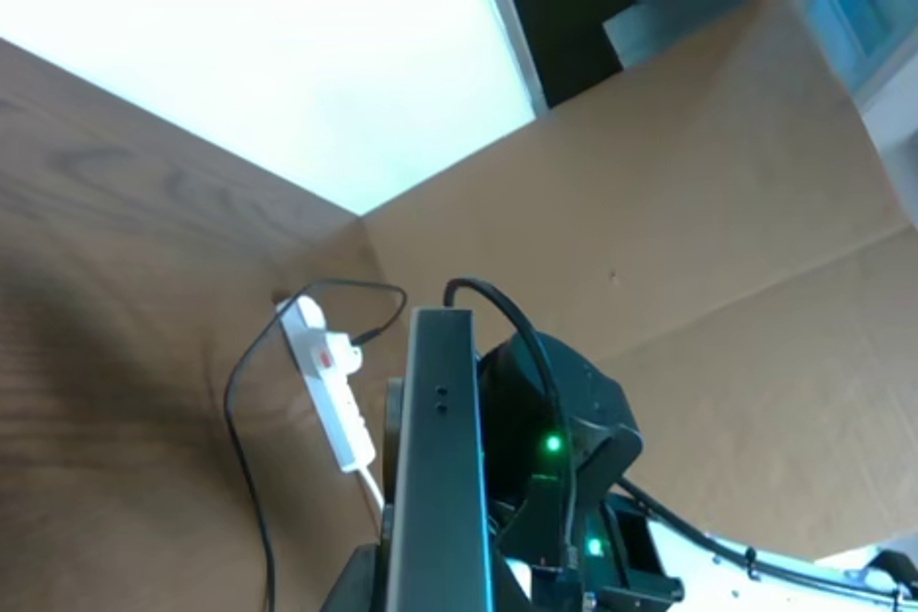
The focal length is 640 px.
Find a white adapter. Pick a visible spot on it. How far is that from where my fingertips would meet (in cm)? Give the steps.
Where the fingertips would meet: at (441, 579), depth ≈ 9.5 cm
White adapter: at (326, 354), depth ≈ 69.9 cm
Ahead = object depth - fingertip depth = 69.9 - 9.5 = 60.4 cm
Right of the fingertips ≈ -13.1 cm
Down from the fingertips ≈ -3.4 cm
Distance = sqrt(ahead^2 + right^2 + down^2) = sqrt(60.4^2 + (-13.1)^2 + (-3.4)^2) = 61.9 cm
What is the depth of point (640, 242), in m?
1.002
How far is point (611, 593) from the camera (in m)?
0.284
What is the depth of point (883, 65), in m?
2.312
